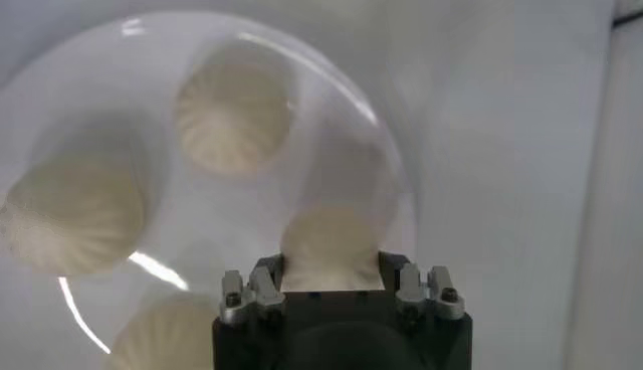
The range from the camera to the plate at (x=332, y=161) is 0.267 meters.
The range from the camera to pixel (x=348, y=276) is 0.229 meters.
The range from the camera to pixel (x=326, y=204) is 0.269 meters.
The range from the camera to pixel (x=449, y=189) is 0.294 meters.
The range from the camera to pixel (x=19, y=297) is 0.222 meters.
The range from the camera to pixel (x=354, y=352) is 0.129 meters.
